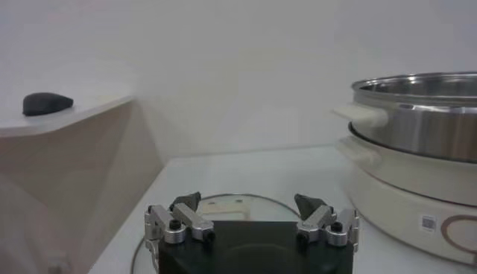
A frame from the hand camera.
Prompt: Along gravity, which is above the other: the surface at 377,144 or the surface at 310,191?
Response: the surface at 377,144

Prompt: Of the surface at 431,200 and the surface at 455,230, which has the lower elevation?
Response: the surface at 455,230

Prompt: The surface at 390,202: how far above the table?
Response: 7.3 cm

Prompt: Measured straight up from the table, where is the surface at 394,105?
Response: 21.3 cm

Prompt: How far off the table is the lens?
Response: 29.5 cm

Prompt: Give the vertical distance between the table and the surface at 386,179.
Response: 10.4 cm

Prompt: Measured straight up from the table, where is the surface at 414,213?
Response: 7.3 cm

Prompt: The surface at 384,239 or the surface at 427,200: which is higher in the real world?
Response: the surface at 427,200

